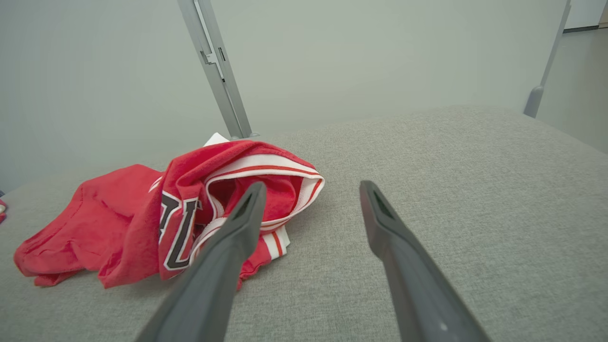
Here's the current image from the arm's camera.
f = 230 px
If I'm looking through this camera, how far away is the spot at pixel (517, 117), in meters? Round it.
about 0.36 m
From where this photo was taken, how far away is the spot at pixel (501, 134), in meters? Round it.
about 0.31 m
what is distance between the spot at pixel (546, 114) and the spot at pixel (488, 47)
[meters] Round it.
about 0.37 m
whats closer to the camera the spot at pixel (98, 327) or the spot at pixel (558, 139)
the spot at pixel (98, 327)
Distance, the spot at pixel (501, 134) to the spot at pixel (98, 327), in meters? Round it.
about 0.49 m
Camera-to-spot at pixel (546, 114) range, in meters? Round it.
about 0.78 m
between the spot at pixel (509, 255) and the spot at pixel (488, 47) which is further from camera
the spot at pixel (488, 47)
